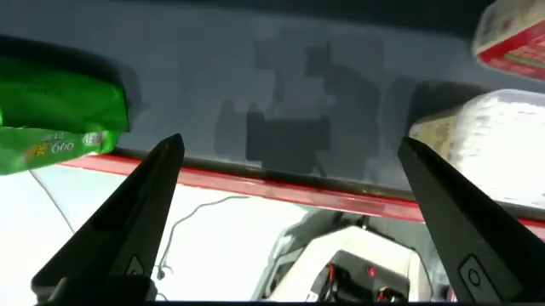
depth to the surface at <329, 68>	24.1 centimetres
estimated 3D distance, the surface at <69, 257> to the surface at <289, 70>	20.9 centimetres
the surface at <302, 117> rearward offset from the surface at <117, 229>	16.1 centimetres
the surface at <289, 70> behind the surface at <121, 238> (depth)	16.6 centimetres
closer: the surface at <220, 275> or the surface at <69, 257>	the surface at <69, 257>
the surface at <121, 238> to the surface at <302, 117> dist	18.5 centimetres
